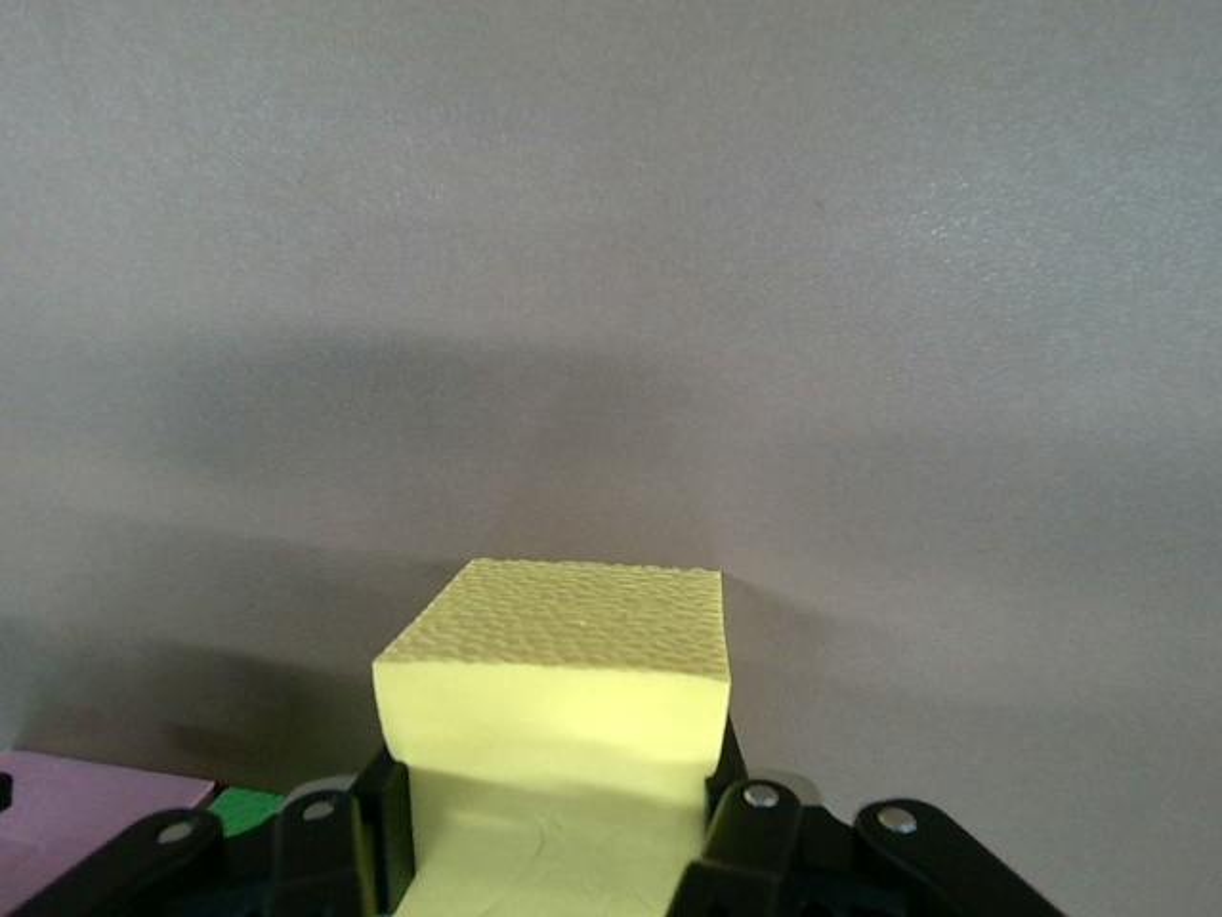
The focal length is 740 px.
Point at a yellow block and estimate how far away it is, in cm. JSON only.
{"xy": [554, 698], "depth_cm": 12.1}
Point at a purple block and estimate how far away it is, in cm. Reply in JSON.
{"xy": [69, 807], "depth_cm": 19.0}
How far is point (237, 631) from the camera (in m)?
0.19
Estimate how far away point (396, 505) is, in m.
0.18
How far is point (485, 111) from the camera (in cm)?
16.0
